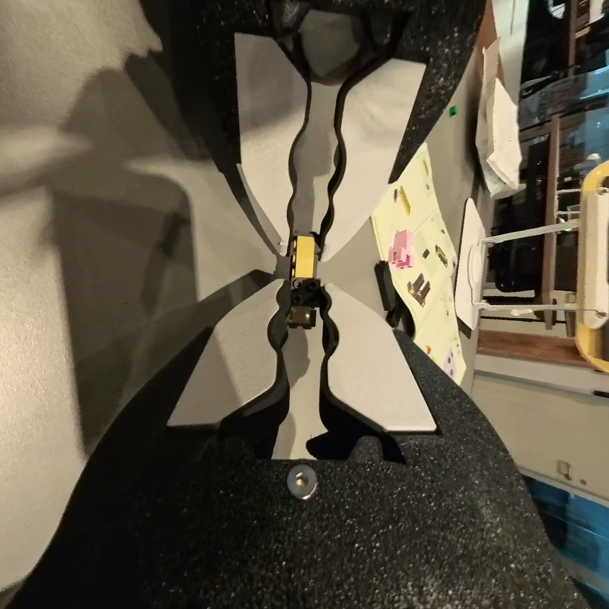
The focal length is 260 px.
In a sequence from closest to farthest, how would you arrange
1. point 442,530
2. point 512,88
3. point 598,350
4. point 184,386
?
point 442,530 < point 184,386 < point 598,350 < point 512,88

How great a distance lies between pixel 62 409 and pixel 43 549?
0.050 m

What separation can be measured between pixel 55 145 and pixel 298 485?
0.135 metres

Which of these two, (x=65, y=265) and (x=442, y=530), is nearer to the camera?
(x=442, y=530)

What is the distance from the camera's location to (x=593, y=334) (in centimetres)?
35.4

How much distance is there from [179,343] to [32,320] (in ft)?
0.166

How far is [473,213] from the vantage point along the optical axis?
49.2cm

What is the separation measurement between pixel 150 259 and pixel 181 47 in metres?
0.102

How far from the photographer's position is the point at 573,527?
2.563 m

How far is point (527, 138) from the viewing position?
157.35 inches

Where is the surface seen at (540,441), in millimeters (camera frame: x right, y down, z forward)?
(2546, 1483, 2762)

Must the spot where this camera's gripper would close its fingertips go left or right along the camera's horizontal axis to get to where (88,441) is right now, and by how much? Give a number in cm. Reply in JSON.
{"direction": "left", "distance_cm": 8.6}

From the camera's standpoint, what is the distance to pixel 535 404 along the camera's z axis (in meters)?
2.876

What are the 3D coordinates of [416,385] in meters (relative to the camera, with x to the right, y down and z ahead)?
(0.032, 0.023, 0.073)

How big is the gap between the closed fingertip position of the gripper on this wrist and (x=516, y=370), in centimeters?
389.6

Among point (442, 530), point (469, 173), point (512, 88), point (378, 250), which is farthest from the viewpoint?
point (512, 88)

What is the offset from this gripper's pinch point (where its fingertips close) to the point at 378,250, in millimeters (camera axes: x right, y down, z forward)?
(73, -44, 110)

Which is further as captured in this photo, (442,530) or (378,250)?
(378,250)

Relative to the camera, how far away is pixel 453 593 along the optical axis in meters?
0.038

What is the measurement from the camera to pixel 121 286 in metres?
0.108

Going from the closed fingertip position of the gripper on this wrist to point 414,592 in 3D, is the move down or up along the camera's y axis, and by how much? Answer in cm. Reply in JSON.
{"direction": "down", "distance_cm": 5.2}

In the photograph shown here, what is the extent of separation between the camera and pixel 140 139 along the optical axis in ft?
0.363

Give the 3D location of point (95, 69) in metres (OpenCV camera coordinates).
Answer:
(-0.081, -0.092, 0.100)

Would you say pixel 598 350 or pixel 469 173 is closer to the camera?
pixel 598 350

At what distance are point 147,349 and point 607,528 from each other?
429.2 centimetres

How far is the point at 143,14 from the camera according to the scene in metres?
0.110

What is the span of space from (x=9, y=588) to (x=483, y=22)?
0.812 m
